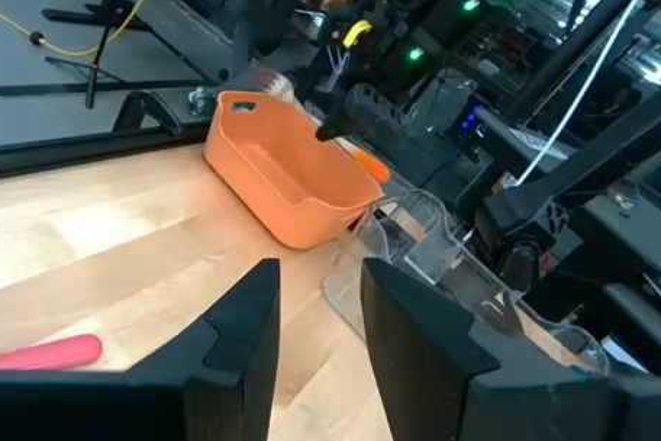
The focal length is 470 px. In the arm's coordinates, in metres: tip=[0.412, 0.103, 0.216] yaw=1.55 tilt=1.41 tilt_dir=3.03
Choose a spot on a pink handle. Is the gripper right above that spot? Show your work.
Pink handle: at (73, 351)
Going straight down, the gripper lands: below the image
Gap right in the image ≈ -0.038 m
Gap up in the image ≈ 0.122 m
Image right, in the arm's axes = (cos(yaw), sin(yaw)) = (cos(1.55), sin(1.55)) = (0.021, 1.000)
Image up, in the arm's axes = (-sin(yaw), cos(yaw)) = (-1.000, 0.021)
Move = gap right × image right + gap up × image up = -0.038 × (0.021, 1.000) + 0.122 × (-1.000, 0.021) = (-0.123, -0.035) m
Target = tip + move = (0.412, 0.103) + (-0.123, -0.035) = (0.289, 0.068) m
Distance to move = √((-0.123)² + (-0.035)²) = 0.128 m
Lined up (within 0.02 m)? 0.128 ≥ 0.02, so no
